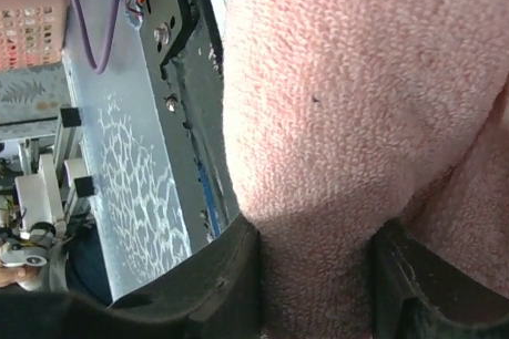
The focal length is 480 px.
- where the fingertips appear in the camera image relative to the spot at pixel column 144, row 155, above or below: below
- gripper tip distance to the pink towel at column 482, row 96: 6.2cm
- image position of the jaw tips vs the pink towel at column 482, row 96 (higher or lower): lower
